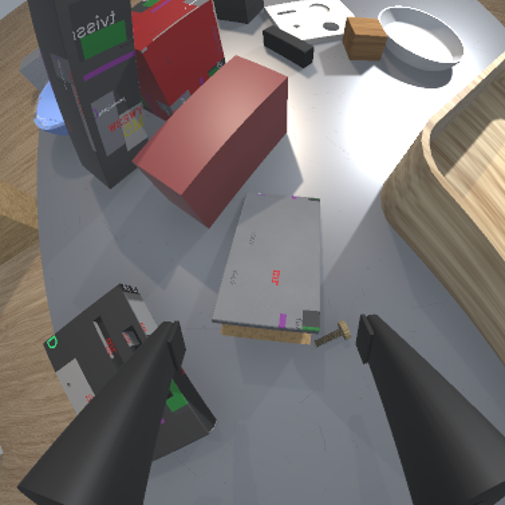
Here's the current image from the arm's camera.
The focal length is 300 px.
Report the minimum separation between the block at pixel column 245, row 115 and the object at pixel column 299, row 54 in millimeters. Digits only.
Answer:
79
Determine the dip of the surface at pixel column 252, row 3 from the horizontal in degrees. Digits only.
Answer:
90
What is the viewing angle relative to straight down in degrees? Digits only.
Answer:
13
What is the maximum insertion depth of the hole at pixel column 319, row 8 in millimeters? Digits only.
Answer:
4
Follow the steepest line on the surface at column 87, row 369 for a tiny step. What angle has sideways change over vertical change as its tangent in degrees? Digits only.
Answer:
90
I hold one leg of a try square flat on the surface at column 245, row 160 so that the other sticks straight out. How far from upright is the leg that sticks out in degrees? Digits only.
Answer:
90
